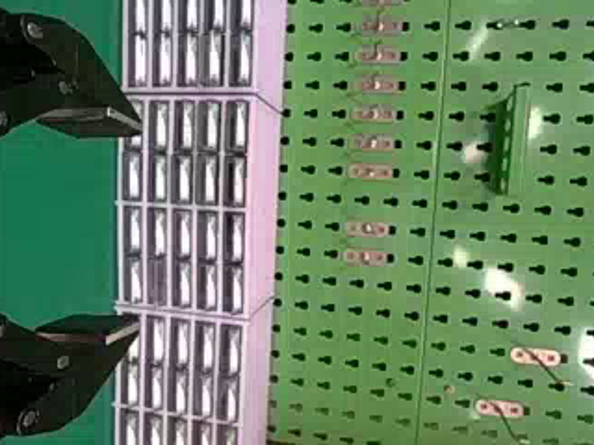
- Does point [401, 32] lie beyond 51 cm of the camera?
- yes
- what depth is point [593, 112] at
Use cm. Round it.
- around 62 cm
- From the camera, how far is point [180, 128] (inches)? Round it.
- around 24 in
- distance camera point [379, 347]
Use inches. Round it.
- around 28 in
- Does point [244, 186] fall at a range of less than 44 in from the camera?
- yes
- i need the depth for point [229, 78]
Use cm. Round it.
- around 58 cm
